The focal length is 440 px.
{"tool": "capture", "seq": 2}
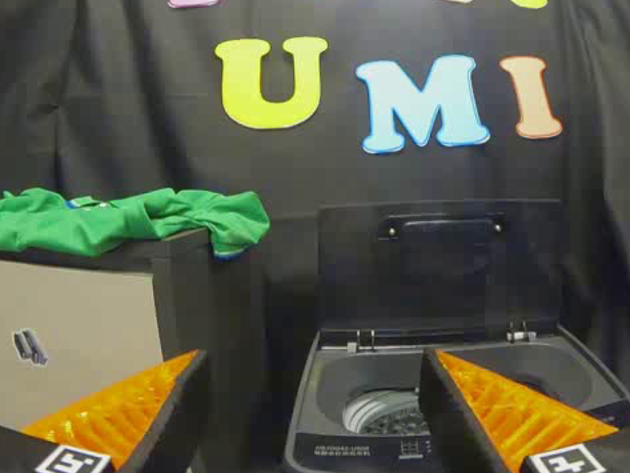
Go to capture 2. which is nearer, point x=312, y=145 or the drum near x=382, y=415 drum near x=382, y=415
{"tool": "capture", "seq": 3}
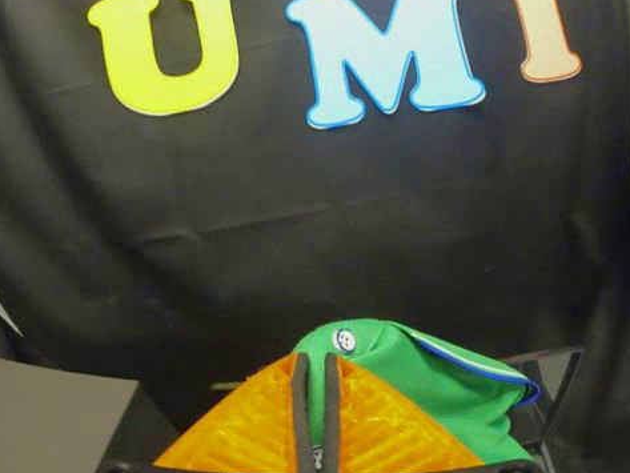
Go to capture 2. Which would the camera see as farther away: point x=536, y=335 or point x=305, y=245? point x=305, y=245
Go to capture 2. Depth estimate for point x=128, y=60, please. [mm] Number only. 1025
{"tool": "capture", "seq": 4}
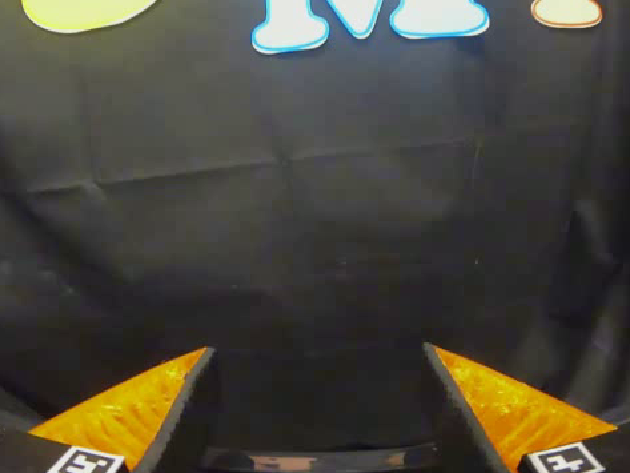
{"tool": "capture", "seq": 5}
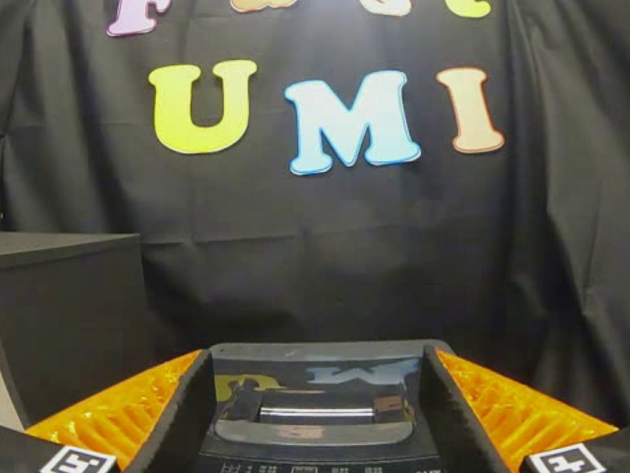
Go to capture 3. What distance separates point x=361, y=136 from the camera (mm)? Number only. 845
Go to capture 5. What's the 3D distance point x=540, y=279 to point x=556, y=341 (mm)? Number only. 220
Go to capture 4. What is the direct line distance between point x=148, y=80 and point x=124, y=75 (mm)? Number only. 43
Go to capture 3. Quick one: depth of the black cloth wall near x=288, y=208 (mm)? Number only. 895
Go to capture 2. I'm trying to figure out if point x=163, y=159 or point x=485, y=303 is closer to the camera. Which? point x=485, y=303
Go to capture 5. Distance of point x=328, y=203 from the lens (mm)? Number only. 1186
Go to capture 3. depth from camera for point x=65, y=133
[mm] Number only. 785
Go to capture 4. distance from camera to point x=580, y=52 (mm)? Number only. 616
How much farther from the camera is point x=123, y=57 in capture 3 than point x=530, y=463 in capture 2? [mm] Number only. 687
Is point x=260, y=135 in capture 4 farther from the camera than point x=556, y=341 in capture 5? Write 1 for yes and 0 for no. 0
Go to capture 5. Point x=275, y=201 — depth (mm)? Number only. 1183
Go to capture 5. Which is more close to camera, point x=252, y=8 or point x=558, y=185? point x=558, y=185
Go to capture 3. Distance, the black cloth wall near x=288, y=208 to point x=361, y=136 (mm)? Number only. 225
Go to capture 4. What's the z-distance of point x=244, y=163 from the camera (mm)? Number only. 671
